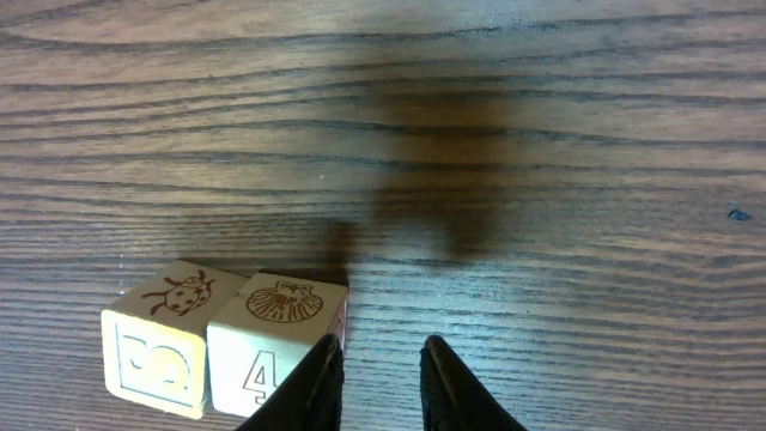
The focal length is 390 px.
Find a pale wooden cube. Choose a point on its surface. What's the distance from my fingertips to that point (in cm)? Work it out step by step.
Where the fingertips would meet: pixel (378, 356), depth: about 9.5 cm
Pale wooden cube: pixel (156, 321), depth: about 10.1 cm
Forward = object depth - fingertip depth = 10.1 - 9.5 = 0.6 cm
Right of the fingertips: about -5.8 cm
Down from the fingertips: about -0.7 cm
Total distance = sqrt(forward^2 + right^2 + down^2) = sqrt(0.6^2 + (-5.8)^2 + (-0.7)^2) = 5.9 cm
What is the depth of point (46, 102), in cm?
11.8
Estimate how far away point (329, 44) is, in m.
0.099
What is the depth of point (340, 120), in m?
0.105
